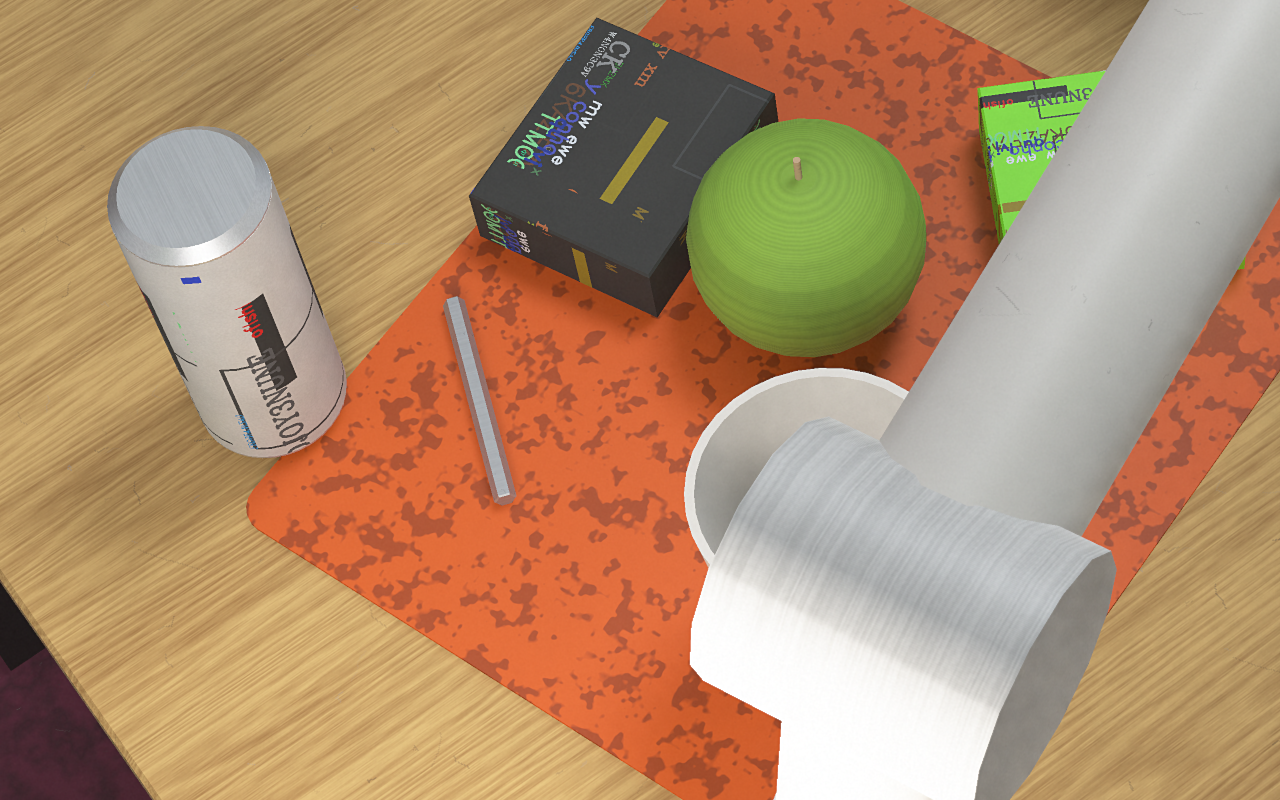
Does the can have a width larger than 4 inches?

no

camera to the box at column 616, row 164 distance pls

approx. 44.3 inches

